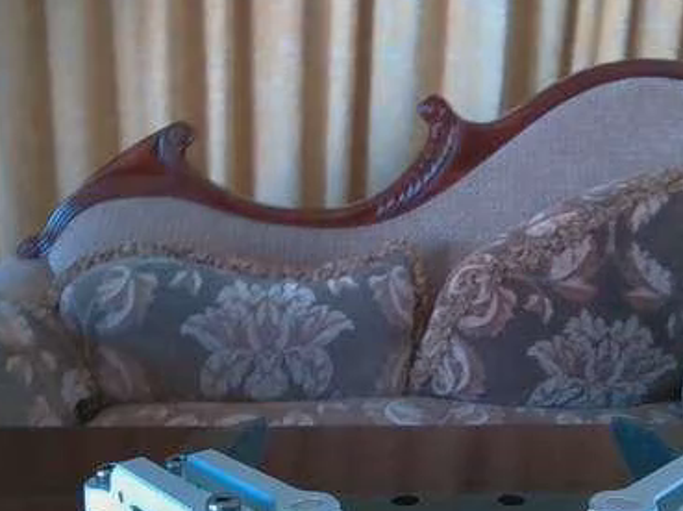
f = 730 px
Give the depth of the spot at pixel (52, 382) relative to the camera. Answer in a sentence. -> The camera is separated from the spot at pixel (52, 382) by 129.9cm.
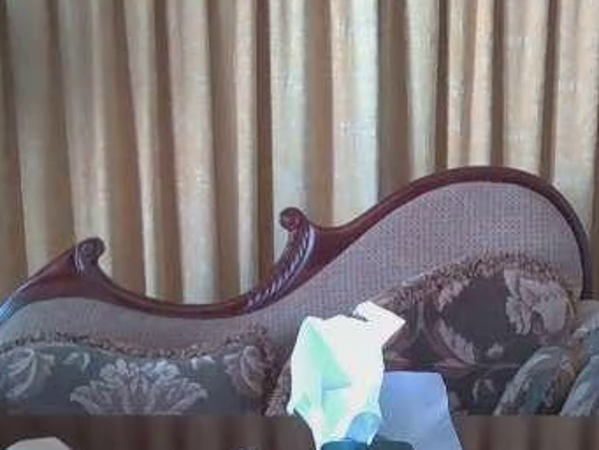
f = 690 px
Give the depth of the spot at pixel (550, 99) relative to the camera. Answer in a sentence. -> The camera is separated from the spot at pixel (550, 99) by 238.0cm.
